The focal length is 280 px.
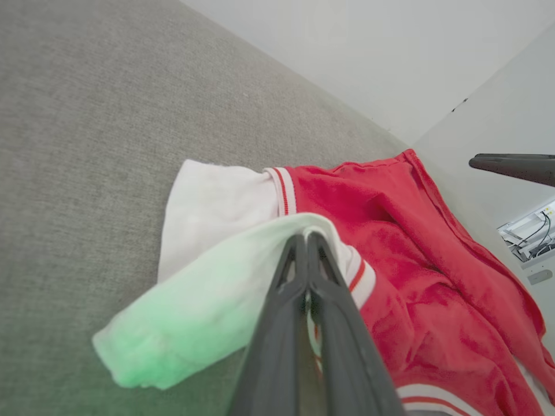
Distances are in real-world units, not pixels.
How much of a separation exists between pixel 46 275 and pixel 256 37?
1.644 ft

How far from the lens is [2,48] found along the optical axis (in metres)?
0.15

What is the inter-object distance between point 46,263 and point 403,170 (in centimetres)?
30.9

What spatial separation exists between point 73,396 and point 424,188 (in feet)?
1.17

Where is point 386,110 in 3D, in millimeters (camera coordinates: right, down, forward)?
(262, -236, 656)

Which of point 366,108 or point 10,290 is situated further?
point 366,108

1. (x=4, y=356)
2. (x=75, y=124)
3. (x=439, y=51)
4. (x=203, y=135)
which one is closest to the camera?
(x=4, y=356)

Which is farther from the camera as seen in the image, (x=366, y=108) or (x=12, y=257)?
(x=366, y=108)

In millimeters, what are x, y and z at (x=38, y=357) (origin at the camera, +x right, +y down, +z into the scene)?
(-79, 50, 99)

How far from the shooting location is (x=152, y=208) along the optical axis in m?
0.14

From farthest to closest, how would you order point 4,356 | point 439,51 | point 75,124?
point 439,51 → point 75,124 → point 4,356

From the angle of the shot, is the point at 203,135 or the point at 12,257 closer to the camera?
the point at 12,257

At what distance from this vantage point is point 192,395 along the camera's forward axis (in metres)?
0.12

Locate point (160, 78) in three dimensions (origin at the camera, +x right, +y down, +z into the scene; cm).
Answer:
(-7.8, -8.7, 19.5)

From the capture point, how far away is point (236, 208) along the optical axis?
0.503 feet

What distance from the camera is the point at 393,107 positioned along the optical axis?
653 mm

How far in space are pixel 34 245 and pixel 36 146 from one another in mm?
47

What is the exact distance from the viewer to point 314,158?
239 mm

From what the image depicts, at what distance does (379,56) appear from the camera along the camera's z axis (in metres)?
0.54

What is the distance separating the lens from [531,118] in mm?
742

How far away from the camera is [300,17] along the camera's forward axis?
47.2cm

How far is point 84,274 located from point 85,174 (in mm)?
47

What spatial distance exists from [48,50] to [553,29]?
0.89m
